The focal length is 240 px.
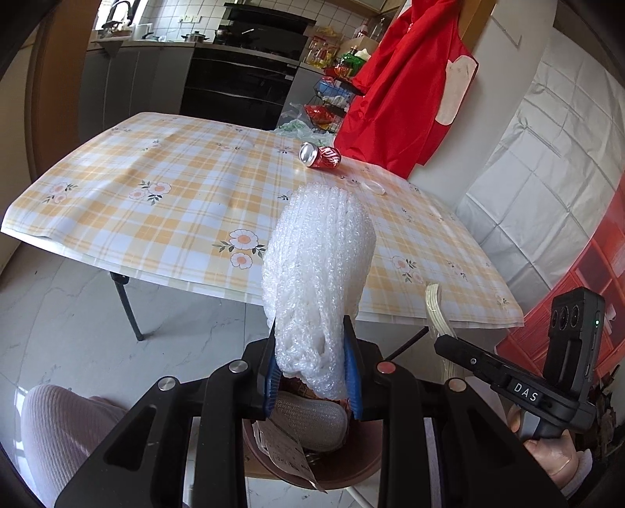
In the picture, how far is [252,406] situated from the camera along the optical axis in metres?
0.06

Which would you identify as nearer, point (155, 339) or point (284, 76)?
point (155, 339)

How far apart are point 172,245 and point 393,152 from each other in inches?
29.08

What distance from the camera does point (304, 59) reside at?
1.64 metres

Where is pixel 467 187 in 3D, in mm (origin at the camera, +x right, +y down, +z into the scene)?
(675, -310, 844)

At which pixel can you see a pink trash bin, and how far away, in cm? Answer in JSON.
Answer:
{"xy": [351, 465], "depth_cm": 26.9}

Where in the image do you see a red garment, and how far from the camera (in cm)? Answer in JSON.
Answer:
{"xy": [402, 97], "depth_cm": 58.5}

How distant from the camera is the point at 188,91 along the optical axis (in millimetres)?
1483

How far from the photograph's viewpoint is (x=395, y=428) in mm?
49

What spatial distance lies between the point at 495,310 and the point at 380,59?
849mm

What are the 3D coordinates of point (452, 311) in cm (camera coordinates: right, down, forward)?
(25.2, 9.2, 37.0)

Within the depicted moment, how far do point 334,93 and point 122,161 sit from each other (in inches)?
52.09

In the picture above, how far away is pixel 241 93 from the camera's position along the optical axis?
1.61 m

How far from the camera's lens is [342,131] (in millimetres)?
953

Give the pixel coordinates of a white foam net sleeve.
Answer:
[318,273]

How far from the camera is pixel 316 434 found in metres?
0.32

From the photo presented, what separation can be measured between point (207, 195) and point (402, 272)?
34.2cm

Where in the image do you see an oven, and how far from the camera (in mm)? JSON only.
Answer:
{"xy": [242, 90], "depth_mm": 1581}

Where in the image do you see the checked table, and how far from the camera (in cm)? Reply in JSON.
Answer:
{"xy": [175, 195], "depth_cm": 31.7}

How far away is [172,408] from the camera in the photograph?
52 mm

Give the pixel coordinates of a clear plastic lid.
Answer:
[373, 187]

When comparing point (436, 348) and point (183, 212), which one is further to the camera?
point (183, 212)

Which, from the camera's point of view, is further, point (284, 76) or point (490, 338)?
point (284, 76)
